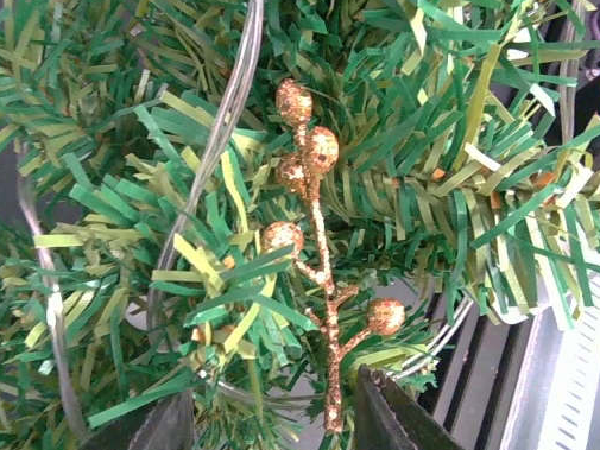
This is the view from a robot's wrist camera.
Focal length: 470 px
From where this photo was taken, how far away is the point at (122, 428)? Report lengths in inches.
It's about 2.5 inches away.
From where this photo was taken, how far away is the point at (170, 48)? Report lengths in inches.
It's about 4.7 inches away.
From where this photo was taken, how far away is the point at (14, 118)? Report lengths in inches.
It's about 4.1 inches away.
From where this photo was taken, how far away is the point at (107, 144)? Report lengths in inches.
It's about 4.7 inches away.
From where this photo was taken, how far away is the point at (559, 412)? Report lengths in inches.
It's about 14.8 inches away.
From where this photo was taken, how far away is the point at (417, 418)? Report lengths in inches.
It's about 2.8 inches away.
